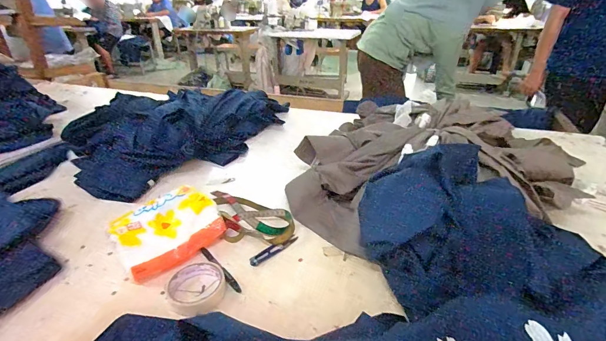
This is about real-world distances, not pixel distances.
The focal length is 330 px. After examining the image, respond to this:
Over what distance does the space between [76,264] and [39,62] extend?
1.903m

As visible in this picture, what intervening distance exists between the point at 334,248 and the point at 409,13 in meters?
1.376

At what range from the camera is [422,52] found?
1.615 m

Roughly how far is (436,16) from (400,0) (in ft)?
0.607

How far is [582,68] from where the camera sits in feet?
5.119

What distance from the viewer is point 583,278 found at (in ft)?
1.524

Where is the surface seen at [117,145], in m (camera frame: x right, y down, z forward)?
(-0.468, -0.063, 0.840)

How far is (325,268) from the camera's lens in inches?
22.54

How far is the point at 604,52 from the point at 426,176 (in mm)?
1578

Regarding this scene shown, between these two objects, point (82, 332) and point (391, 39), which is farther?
point (391, 39)

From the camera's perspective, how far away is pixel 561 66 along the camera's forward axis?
1612 mm

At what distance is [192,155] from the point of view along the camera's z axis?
0.886m

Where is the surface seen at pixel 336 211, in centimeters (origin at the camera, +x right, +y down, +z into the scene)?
(7.0, 8.6, 69.6)

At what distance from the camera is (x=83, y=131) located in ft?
2.913

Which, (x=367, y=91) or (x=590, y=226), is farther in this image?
(x=367, y=91)

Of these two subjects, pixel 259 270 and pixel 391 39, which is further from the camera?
pixel 391 39

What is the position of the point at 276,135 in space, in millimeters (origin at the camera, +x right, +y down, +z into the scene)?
(-89, -116, 1102)

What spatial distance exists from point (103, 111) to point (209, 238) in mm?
529

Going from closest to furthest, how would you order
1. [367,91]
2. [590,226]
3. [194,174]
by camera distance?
[590,226], [194,174], [367,91]

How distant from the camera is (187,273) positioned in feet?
1.796

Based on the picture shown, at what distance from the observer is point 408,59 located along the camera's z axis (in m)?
1.654

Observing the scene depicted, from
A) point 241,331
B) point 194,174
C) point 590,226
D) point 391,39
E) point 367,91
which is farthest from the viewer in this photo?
point 367,91

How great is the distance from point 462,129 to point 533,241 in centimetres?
28.6
